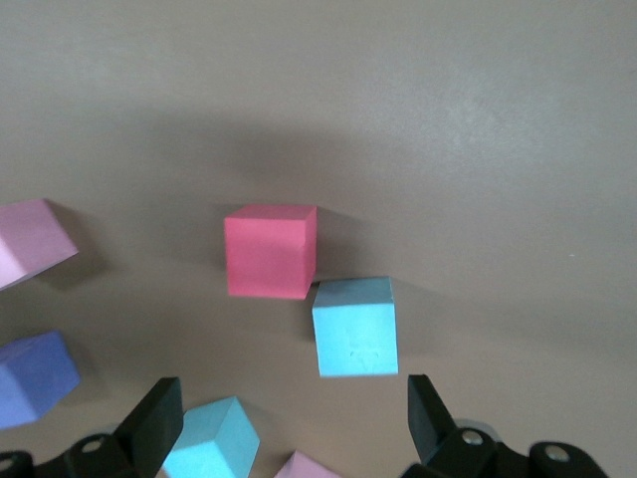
If you slide a card upward over the picture from the bottom, which of the red block @ 271,239 or the purple block @ 38,373 disappears later? the red block
If the purple block @ 38,373 were moved slightly leftward in the frame, would it get farther from the light blue block @ 352,309 in the image? yes
Which way, left or right in the camera's view, would the light blue block @ 352,309 move if kicked on the side turned away from the purple block @ 38,373? left
With image rows numbered from the top starting at zero, is the row number of the red block @ 271,239 larger than that of the purple block @ 38,373? no
